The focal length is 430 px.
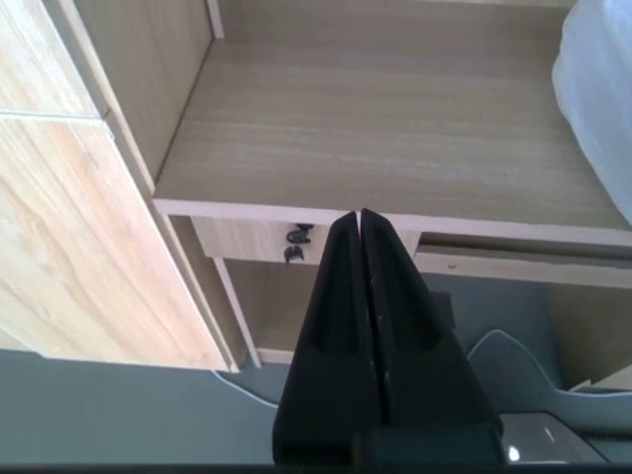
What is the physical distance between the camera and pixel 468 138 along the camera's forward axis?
1.806 feet

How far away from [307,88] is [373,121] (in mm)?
108

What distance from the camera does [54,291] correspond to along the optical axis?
0.692m

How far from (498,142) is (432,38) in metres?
0.239

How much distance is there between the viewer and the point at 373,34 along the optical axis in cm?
68.1

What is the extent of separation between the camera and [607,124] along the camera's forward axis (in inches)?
18.66

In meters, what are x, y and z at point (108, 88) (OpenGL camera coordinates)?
(-0.187, 0.134, -0.389)

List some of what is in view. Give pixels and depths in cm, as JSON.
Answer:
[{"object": "key", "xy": [298, 237], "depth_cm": 52.4}]

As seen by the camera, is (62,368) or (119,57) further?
(62,368)

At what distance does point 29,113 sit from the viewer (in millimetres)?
393

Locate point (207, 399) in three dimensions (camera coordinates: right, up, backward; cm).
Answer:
(-26.6, -39.7, -104.4)

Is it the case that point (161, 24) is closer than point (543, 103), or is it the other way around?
point (161, 24)

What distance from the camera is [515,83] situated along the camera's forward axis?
61.6cm

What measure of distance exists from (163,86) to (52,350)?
28.56 inches

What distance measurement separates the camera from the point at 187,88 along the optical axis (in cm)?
57.5

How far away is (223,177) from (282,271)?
24.56 inches

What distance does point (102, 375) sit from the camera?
107.5 cm

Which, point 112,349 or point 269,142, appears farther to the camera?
point 112,349
